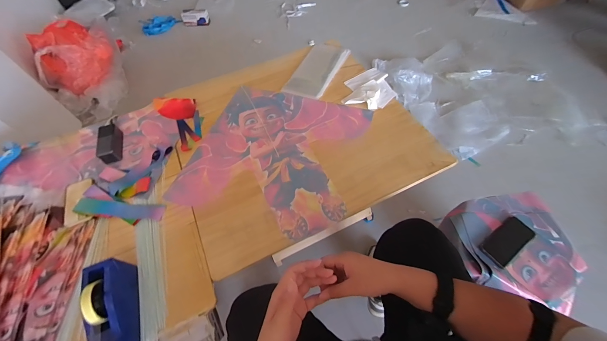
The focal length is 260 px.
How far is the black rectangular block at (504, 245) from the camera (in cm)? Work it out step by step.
Edge pixels: (524, 223), (490, 258)
True size ~ 14.0 cm
Size in pixels = sqrt((524 - 490)**2 + (258 - 223)**2) = 49 px
Depth = focal length * true size / size in pixels = 260 * 14.0 / 49 = 74.3 cm
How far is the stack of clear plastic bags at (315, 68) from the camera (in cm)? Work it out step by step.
Edge pixels: (281, 90), (350, 50)
True size ~ 33.1 cm
Size in pixels = sqrt((350 - 281)**2 + (90 - 50)**2) = 80 px
Depth = focal length * true size / size in pixels = 260 * 33.1 / 80 = 107.6 cm
